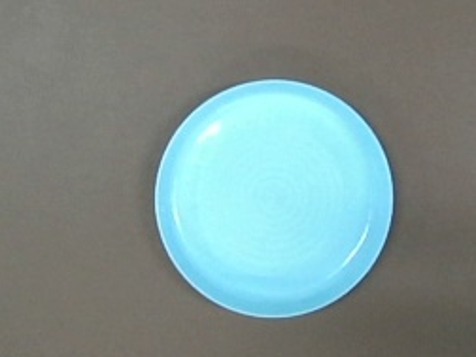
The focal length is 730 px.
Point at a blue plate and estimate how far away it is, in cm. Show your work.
Location: (274, 191)
Edge pixels: (155, 198), (391, 198)
Size in the image = 391 − 155 = 236 px
Physical size ≈ 18.6 cm
Depth = focal length × physical size / size in the image = 730 × 18.6 / 236 = 57.5 cm
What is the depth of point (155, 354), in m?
0.585
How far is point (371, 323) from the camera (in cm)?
59.3
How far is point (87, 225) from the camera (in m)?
0.584
